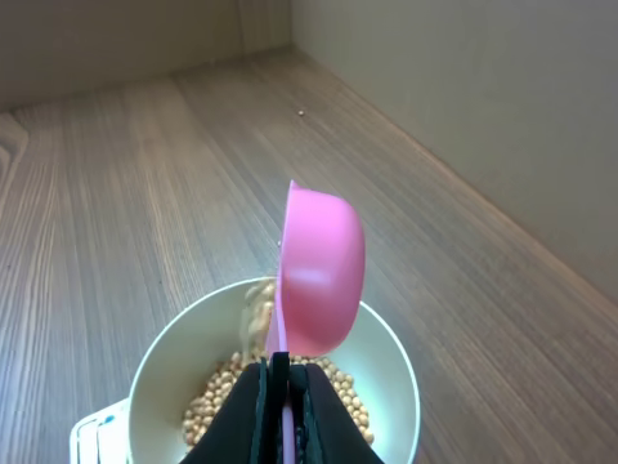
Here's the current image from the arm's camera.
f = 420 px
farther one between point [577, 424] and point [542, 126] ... point [542, 126]
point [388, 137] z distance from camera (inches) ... 24
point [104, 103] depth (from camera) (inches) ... 30
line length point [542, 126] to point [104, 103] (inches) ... 28
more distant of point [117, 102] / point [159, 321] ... point [117, 102]
